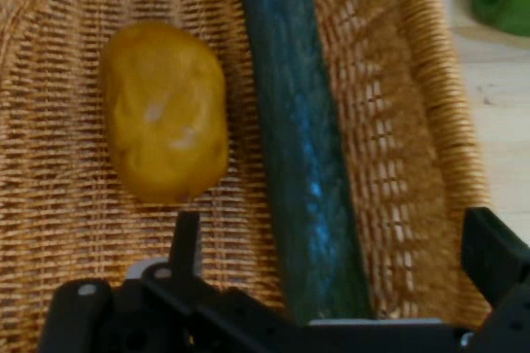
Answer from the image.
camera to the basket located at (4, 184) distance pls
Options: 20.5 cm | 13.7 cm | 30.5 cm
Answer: 30.5 cm
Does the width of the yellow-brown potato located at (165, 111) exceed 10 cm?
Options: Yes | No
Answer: No
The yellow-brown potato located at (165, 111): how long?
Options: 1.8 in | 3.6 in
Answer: 3.6 in
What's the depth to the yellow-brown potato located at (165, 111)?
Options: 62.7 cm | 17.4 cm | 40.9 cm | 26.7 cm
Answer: 26.7 cm
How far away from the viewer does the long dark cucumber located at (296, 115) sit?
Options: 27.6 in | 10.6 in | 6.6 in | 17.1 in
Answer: 10.6 in
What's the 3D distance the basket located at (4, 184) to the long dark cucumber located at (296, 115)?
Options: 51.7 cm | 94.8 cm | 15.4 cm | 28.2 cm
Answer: 15.4 cm
